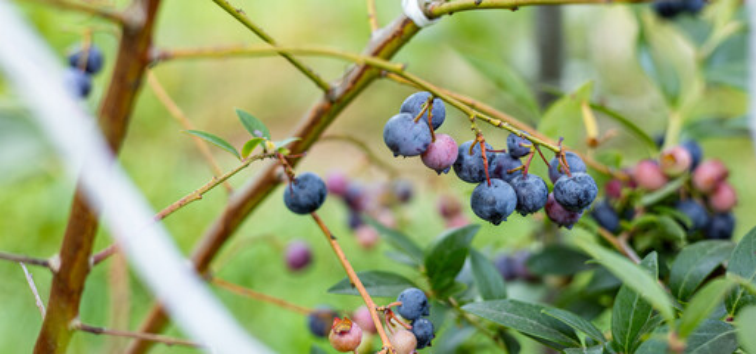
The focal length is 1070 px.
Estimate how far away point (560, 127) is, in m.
0.458
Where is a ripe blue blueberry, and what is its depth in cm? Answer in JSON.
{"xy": [494, 201], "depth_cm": 34.2}
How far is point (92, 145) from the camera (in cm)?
29.6
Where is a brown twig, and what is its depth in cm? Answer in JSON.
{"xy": [134, 335], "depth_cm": 35.8}
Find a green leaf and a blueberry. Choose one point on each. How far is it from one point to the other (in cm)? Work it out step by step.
Green leaf: pixel (526, 320), depth ≈ 35.7 cm
Blueberry: pixel (419, 103), depth ≈ 34.9 cm
Offset in the image plane ≈ 8.1 cm
Depth offset = 35.7 - 34.9 = 0.8 cm
Straight-line distance = √(offset in the image plane² + depth offset²) = √(8.1² + 0.8²) = 8.1 cm
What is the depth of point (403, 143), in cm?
34.0
